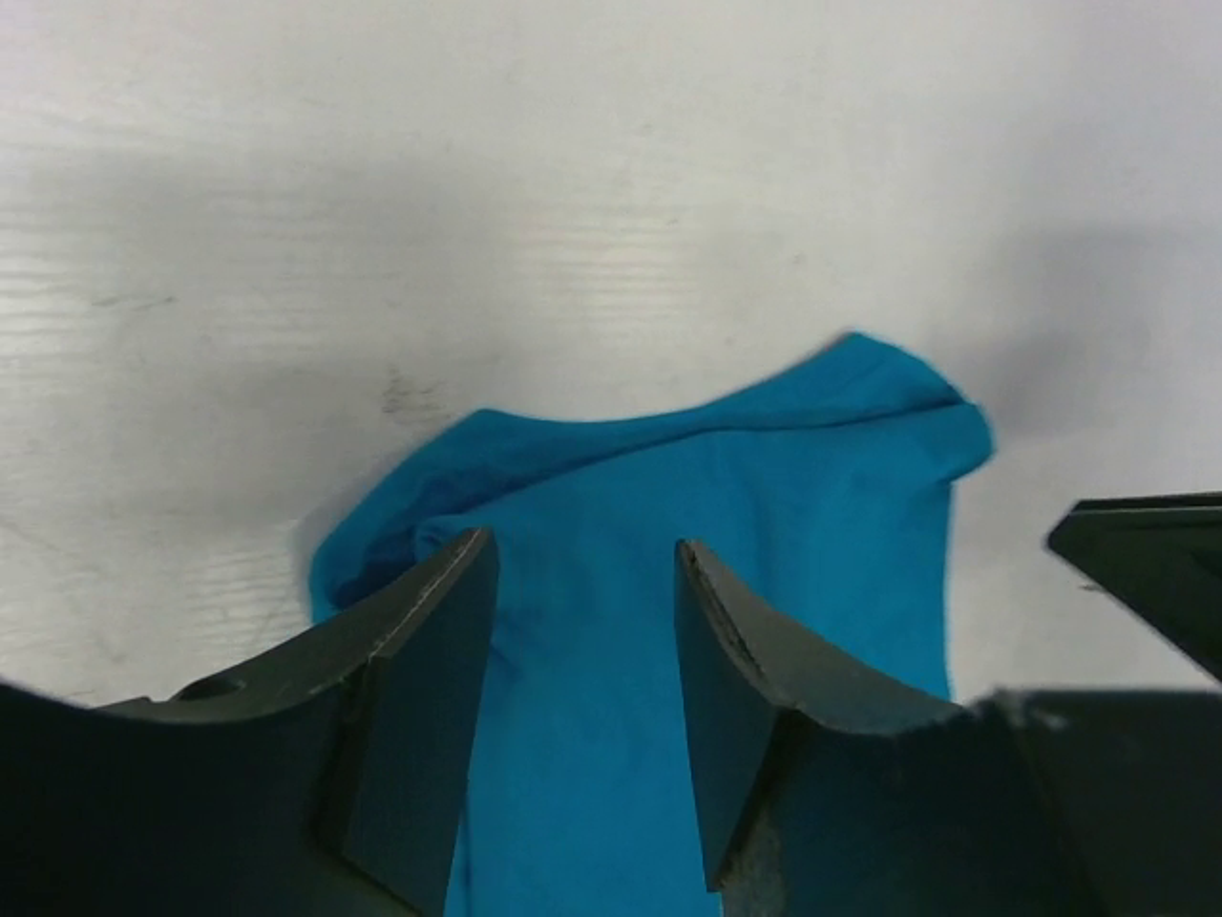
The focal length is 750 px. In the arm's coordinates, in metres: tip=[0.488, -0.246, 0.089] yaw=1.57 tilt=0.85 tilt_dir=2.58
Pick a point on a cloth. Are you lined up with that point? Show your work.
Cloth: pixel (812, 476)
Going straight down, the gripper lands at: (462, 486)
Error right in the picture ≈ 0.128 m
Error up in the picture ≈ -0.009 m
Picture right, in the arm's axes = (cos(yaw), sin(yaw)) = (cos(1.57), sin(1.57)) = (0.001, 1.000)
Picture up, in the arm's axes = (-sin(yaw), cos(yaw)) = (-1.000, 0.001)
Move = error right * picture right + error up * picture up = 0.128 * (0.001, 1.000) + (-0.009) * (-1.000, 0.001) = (0.009, 0.128) m
Target = tip + move = (0.488, -0.246) + (0.009, 0.128) = (0.497, -0.118) m
Distance to move = sqrt(0.009^2 + 0.128^2) = 0.128 m
Lined up (within 0.02 m)? 0.128 >= 0.02, so no
